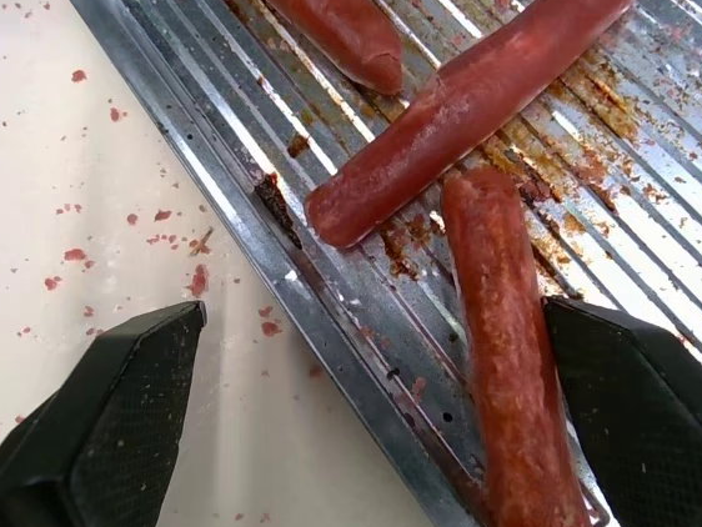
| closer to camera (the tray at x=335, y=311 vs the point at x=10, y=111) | The tray at x=335, y=311 |
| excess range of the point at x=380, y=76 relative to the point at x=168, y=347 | 1.4 inches |
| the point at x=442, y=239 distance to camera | 4.6 inches |
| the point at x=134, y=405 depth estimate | 2.7 inches |
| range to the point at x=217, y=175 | 4.9 inches |
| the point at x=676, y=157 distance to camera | 4.4 inches |
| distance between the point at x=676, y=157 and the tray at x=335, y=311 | 3.4 inches |
